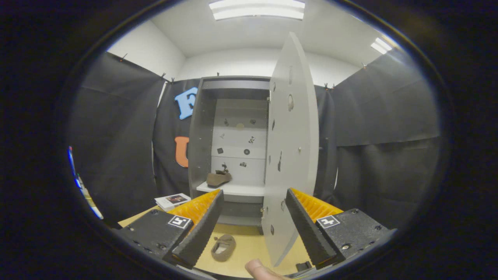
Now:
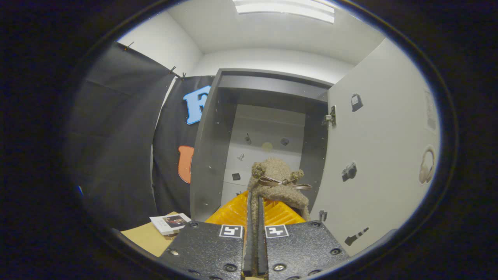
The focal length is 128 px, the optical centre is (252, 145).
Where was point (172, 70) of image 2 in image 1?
[163, 76]
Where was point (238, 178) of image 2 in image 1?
[221, 151]
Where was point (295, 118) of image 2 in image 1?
[259, 104]
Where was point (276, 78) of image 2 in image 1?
[236, 79]
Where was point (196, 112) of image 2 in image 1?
[186, 109]
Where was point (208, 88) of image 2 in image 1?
[195, 89]
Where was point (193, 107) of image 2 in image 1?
[183, 106]
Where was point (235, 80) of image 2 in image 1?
[215, 83]
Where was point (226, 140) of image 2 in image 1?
[210, 125]
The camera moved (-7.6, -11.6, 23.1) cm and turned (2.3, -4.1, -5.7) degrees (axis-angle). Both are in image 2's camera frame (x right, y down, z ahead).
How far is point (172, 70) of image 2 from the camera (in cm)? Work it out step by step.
In image 1: (163, 76)
Lens distortion: too large to triangulate
Estimated depth ≈ 89.7 cm
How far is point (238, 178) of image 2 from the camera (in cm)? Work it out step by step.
In image 1: (221, 151)
Lens distortion: too large to triangulate
Estimated depth ≈ 57.3 cm
